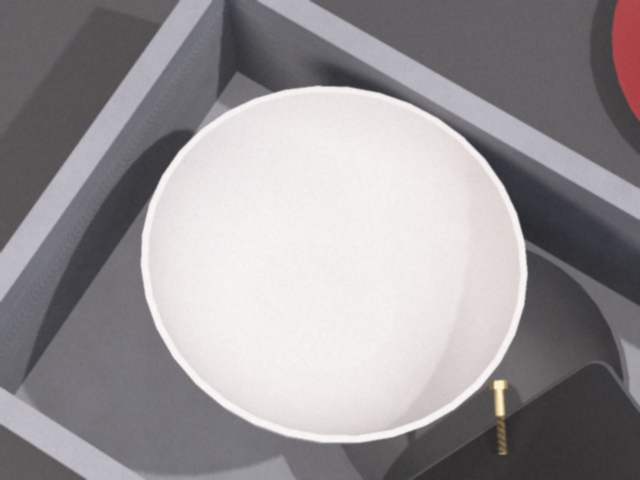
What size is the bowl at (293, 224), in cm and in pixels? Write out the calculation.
Actual size ~ 18.5 cm
Edges: (200, 131), (466, 397)
Apparent size = sqrt((466 - 200)**2 + (397 - 131)**2) = 376 px
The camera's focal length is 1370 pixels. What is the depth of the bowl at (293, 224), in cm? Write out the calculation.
Depth = focal length * actual size / apparent size = 1370 * 18.5 / 376 = 67.4 cm
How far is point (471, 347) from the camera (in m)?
0.680
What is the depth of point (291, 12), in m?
0.697
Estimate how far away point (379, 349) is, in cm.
71.0
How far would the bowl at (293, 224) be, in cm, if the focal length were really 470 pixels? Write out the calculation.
Depth = focal length * actual size / apparent size = 470 * 18.5 / 376 = 23.1 cm
